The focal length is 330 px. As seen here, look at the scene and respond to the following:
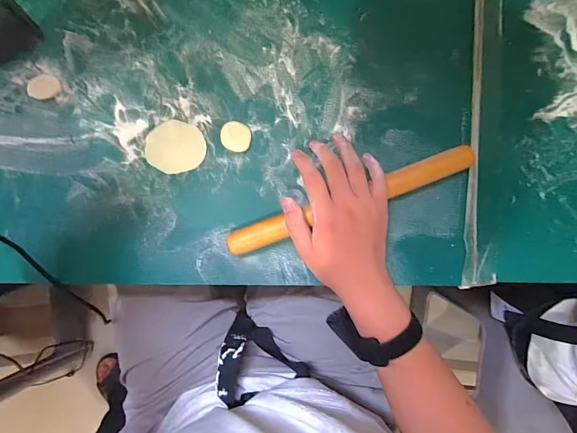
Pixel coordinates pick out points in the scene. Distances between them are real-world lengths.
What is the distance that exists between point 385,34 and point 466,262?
0.937 ft

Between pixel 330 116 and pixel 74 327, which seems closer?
pixel 330 116

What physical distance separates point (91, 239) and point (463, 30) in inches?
19.76

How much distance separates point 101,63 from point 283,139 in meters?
0.23

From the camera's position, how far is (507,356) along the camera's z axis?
692 mm

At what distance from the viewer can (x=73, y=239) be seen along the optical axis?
15.40 inches

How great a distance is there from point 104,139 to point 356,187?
298 mm

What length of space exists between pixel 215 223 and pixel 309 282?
0.438 feet

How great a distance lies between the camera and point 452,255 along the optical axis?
1.298 feet

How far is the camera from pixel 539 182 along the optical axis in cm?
39.7

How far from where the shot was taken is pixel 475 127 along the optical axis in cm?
38.9

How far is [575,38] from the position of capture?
0.39m

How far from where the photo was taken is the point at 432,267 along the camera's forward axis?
1.295 ft

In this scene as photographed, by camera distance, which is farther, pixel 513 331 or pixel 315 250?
pixel 513 331

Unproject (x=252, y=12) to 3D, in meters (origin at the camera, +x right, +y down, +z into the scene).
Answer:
(-0.042, -0.240, 0.388)

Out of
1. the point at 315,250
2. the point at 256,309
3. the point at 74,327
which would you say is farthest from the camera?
the point at 74,327

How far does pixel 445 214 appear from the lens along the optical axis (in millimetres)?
396

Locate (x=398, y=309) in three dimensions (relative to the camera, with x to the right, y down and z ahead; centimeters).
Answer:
(11.8, 10.0, 35.5)

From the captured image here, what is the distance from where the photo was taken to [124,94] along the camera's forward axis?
388 mm

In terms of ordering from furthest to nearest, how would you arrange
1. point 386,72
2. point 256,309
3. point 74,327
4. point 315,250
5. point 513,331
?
point 74,327 → point 513,331 → point 256,309 → point 386,72 → point 315,250

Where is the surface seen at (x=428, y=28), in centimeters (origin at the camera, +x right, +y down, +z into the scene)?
(16.5, -22.1, 38.8)

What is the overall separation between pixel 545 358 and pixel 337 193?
540mm

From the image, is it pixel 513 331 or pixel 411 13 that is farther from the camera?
pixel 513 331
